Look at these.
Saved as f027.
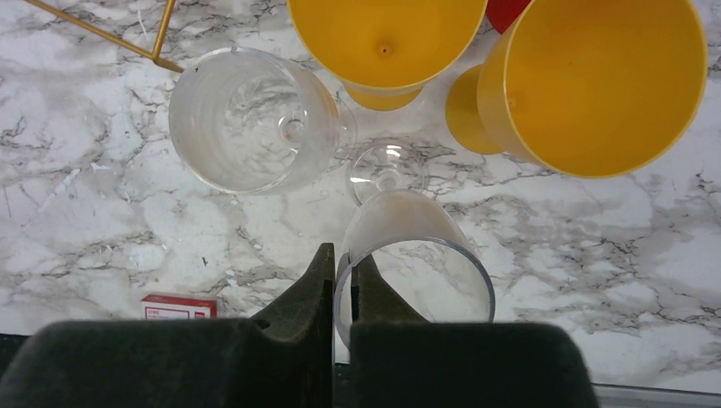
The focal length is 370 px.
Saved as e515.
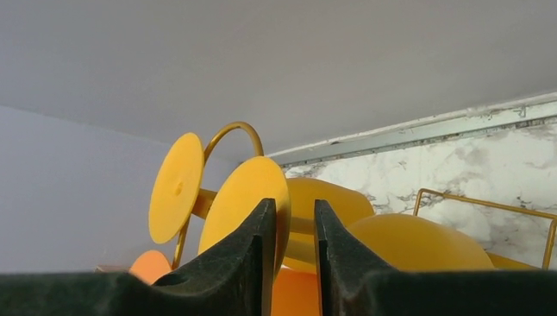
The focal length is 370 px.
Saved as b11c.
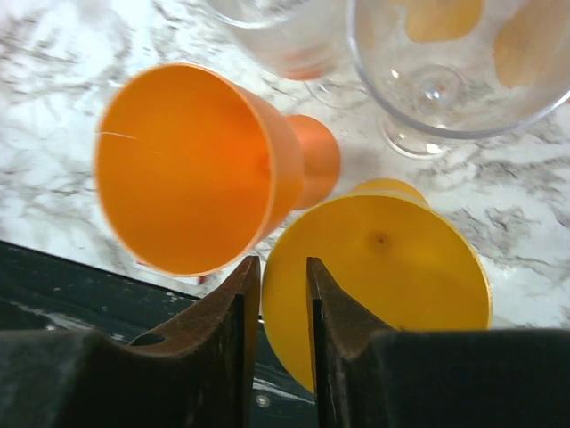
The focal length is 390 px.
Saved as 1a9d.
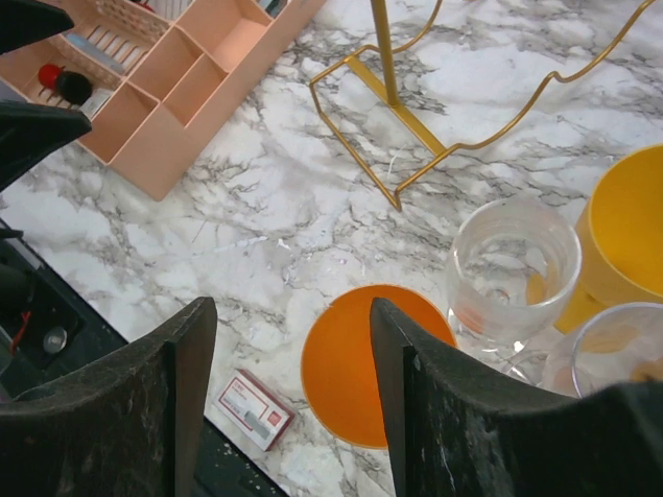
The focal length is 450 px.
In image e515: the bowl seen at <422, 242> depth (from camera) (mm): 190
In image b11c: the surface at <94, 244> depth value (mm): 382
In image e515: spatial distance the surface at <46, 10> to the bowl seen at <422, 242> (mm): 383
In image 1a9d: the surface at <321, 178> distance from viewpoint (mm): 472
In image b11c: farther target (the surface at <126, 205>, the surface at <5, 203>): surface at <5, 203>
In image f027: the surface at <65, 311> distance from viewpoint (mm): 369
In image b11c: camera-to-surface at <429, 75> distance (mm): 271
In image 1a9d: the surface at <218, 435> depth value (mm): 411
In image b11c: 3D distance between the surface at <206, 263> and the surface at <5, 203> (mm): 358
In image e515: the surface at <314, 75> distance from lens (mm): 431
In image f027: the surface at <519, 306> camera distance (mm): 338
